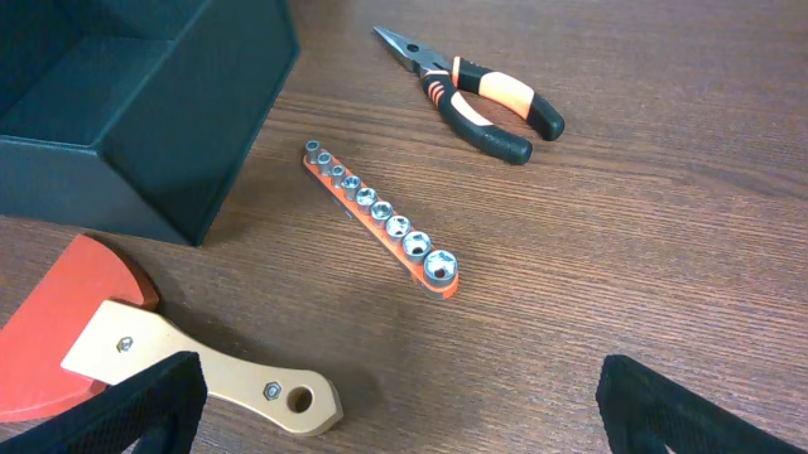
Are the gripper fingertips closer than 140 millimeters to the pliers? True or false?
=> false
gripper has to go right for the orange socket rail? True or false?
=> true
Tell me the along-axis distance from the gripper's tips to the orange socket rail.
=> 95 millimeters
